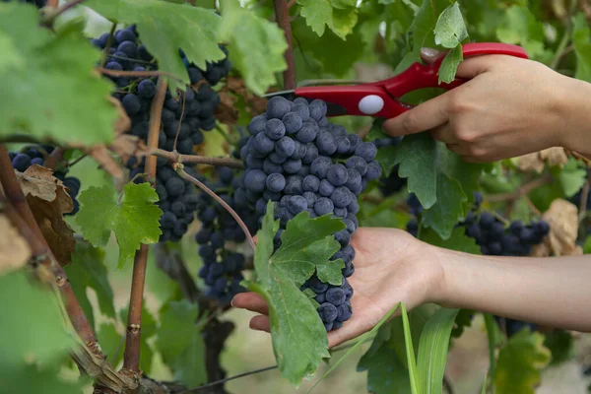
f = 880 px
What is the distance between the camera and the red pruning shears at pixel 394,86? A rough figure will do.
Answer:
59 centimetres
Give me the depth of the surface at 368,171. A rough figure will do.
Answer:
56 centimetres
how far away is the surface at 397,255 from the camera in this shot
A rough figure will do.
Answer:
60 centimetres
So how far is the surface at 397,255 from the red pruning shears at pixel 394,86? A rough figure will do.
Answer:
11 centimetres
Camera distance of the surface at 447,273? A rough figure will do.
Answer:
60 centimetres
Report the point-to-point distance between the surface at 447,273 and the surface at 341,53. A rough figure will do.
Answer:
24 centimetres
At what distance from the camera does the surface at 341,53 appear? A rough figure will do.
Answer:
75 centimetres
